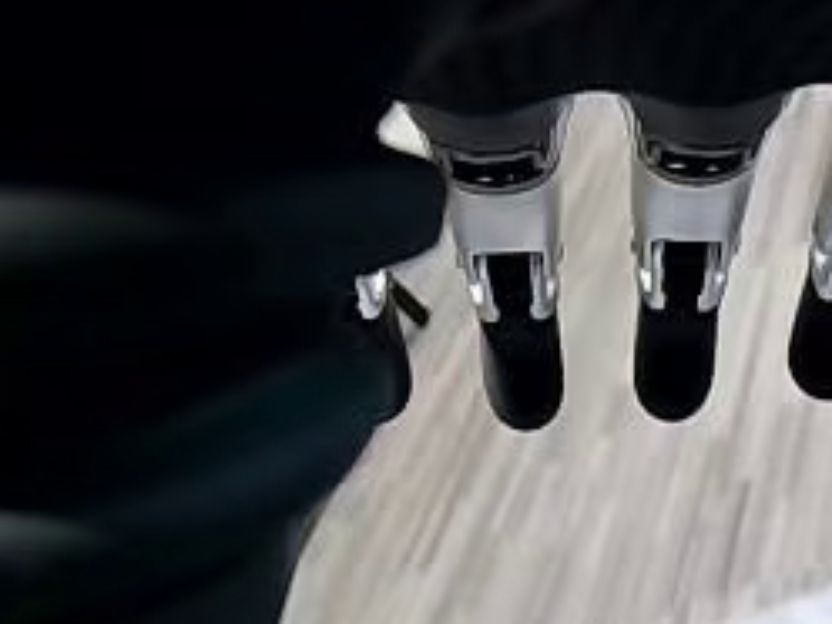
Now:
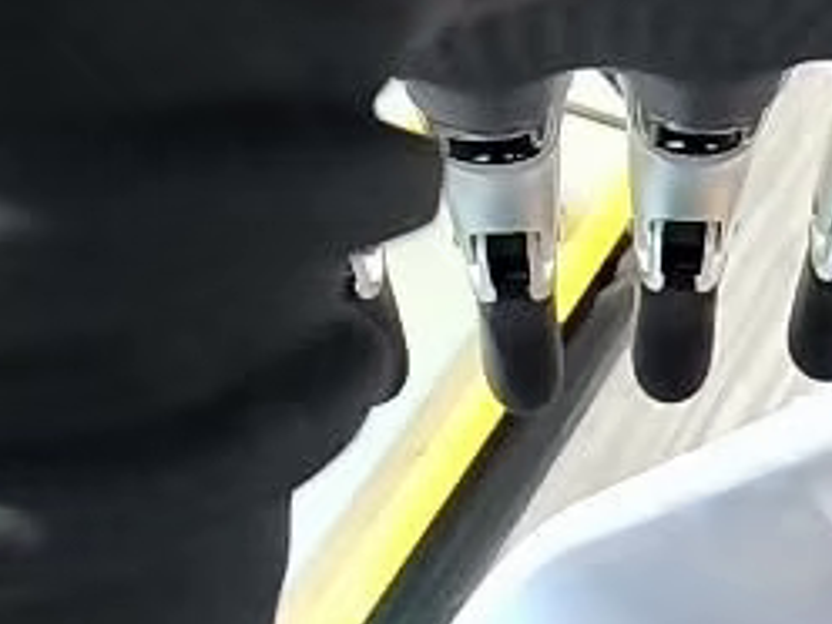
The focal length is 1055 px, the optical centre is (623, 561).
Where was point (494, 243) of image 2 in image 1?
on the gripper
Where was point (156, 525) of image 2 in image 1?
on the gripper
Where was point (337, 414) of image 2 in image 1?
on the gripper
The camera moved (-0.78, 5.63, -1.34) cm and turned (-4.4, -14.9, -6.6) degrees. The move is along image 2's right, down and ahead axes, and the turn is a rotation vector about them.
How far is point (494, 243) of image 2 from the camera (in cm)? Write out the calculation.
Match in image 1: it moves with the camera, so can't triangulate
Depth: about 16.0 cm
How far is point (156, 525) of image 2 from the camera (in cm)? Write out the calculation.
Match in image 1: it moves with the camera, so can't triangulate
Depth: about 5.7 cm
